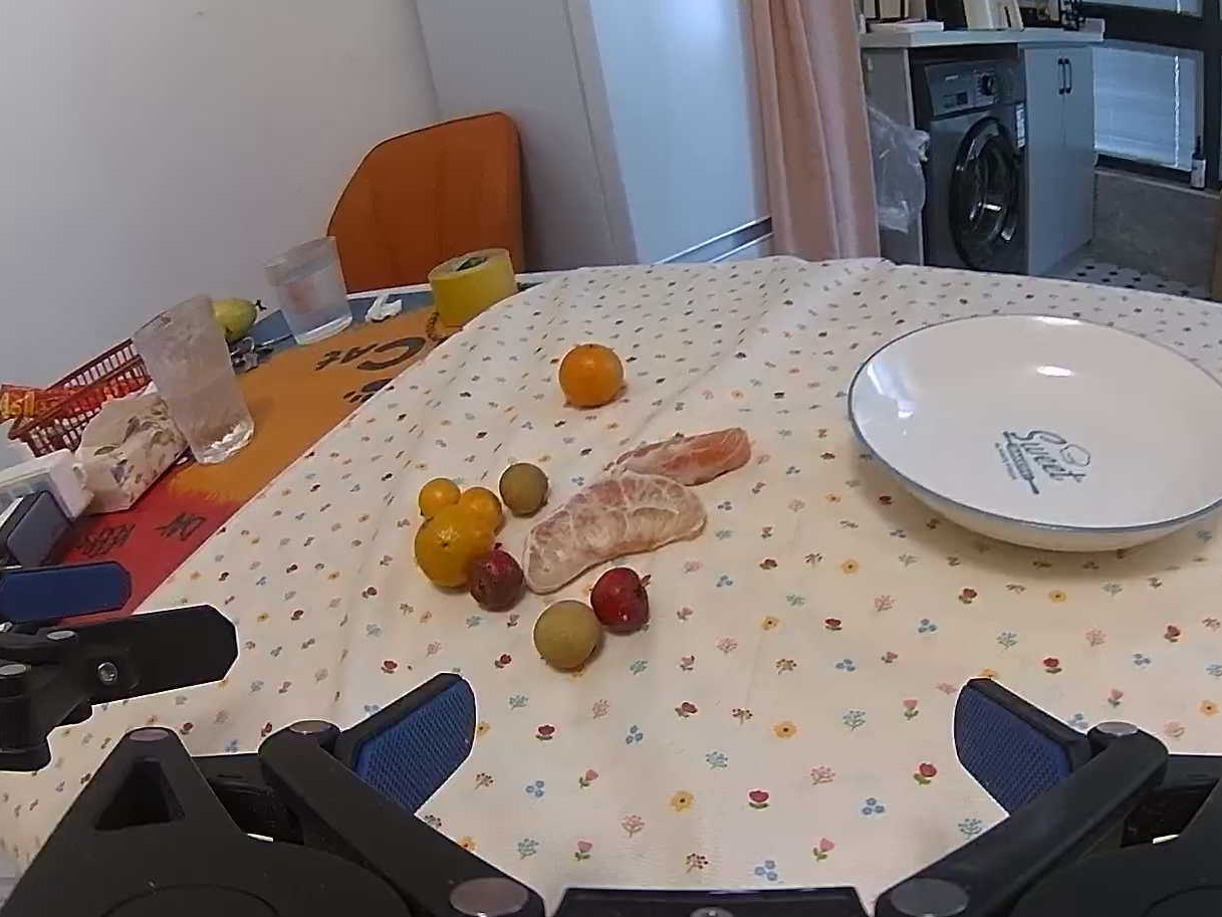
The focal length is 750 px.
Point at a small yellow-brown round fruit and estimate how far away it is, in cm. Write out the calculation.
Location: (569, 630)
Endpoints: (548, 662), (586, 605)
Size in the image = √((586 - 548)² + (662 - 605)²) = 69 px
Actual size ≈ 2.7 cm
Depth = focal length × actual size / size in the image = 750 × 2.7 / 69 = 29.3 cm
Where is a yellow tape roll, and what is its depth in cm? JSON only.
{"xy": [475, 281], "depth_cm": 63.7}
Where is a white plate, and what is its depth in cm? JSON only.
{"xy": [1043, 431], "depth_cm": 37.2}
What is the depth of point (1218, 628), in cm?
25.2
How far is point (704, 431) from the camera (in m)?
0.425
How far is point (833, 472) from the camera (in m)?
0.375
